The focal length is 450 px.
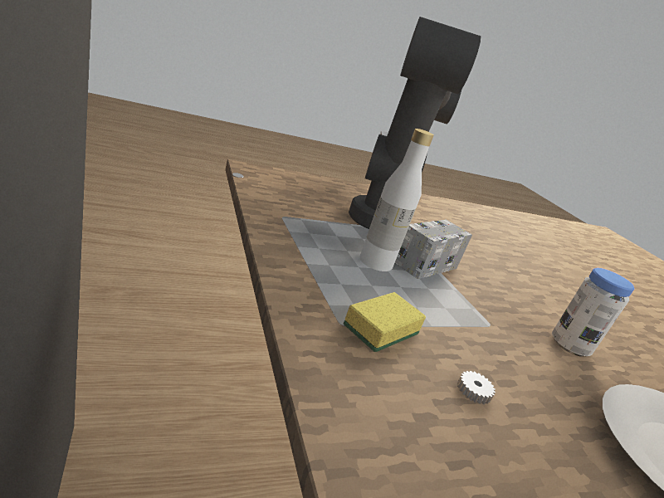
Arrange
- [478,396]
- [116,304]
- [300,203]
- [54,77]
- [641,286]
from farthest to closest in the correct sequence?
[116,304] → [641,286] → [300,203] → [54,77] → [478,396]

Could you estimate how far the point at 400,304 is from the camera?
60.9 centimetres

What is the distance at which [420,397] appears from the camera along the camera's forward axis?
0.504m

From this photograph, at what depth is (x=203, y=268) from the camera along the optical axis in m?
2.243

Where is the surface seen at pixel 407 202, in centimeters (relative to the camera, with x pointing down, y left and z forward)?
(-7.2, -11.7, 69.8)

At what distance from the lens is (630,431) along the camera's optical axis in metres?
0.544

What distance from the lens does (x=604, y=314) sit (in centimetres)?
64.6

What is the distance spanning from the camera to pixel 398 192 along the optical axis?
27.25 inches

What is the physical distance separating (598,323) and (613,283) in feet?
0.209

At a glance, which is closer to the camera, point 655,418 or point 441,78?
point 655,418

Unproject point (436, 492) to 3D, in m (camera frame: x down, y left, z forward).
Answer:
(0.216, -0.092, 0.399)

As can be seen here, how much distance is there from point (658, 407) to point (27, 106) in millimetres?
875

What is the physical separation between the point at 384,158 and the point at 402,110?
102mm

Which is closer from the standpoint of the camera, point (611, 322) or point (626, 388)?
point (626, 388)

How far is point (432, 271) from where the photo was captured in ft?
2.572

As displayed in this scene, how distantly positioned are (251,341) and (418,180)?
1350 millimetres

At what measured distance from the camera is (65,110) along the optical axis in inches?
28.33
